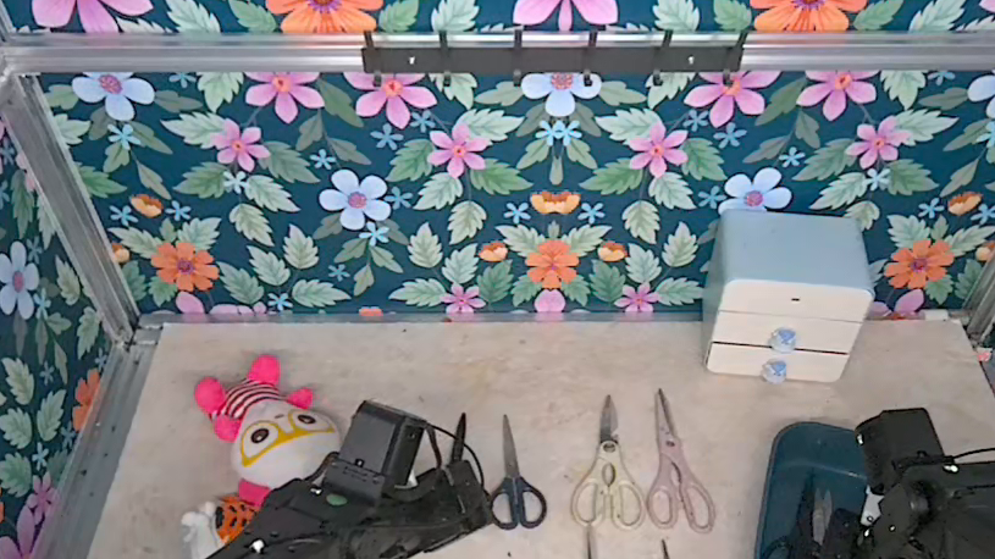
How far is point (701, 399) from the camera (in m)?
1.16
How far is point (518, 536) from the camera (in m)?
1.01
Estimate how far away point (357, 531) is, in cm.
65.9
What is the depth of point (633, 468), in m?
1.08
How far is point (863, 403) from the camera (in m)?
1.13
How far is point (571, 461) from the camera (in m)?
1.08
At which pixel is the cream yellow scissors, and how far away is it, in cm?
(608, 490), 104.1 cm
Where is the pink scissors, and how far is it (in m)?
(676, 494), 1.052 m
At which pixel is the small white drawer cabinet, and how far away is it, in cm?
(784, 293), 106.0 cm
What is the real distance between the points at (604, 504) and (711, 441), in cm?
16.8
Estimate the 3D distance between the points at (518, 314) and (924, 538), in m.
0.70
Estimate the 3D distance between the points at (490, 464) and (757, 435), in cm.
33.2
